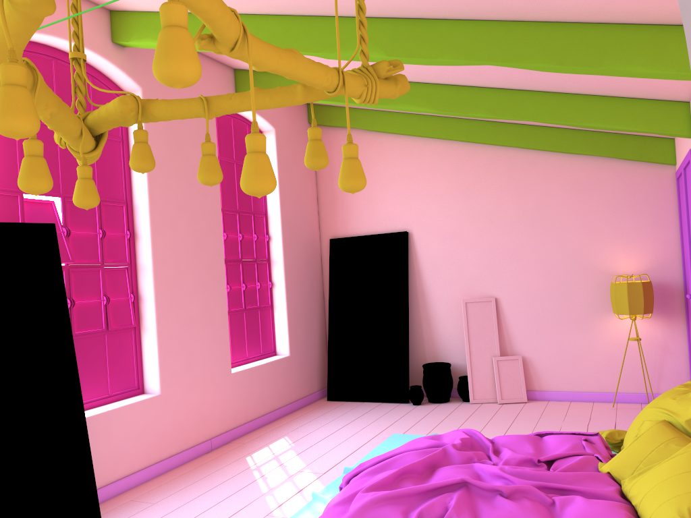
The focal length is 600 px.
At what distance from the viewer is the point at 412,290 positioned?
7966mm

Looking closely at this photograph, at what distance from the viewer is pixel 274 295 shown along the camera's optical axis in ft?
25.1

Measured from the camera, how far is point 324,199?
8.50 m

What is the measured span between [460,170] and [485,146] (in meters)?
0.43

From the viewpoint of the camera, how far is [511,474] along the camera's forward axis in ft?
11.8

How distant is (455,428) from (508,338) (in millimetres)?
1666

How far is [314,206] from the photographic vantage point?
8.43m

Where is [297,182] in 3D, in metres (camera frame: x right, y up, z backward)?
(-0.64, 1.12, -8.05)

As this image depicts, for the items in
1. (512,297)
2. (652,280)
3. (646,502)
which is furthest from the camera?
(512,297)

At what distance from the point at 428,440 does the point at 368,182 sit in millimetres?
4482

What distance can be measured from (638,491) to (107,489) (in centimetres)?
390

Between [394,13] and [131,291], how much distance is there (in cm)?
336

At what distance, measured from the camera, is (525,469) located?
3.70 metres

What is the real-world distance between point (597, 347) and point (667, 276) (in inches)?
43.6

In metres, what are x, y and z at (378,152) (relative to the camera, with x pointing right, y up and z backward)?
(0.45, 1.54, -8.14)

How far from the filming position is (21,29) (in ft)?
4.95

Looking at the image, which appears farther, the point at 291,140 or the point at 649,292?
the point at 291,140

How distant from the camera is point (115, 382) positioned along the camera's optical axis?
5.29 metres

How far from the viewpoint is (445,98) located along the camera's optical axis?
5827 millimetres

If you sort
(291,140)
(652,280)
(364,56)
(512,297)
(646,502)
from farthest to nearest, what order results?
(291,140), (512,297), (652,280), (646,502), (364,56)

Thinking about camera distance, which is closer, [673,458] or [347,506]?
[673,458]

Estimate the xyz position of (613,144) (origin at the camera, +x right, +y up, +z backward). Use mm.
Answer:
(3031, 1374, -6778)

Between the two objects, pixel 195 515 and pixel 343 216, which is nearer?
pixel 195 515
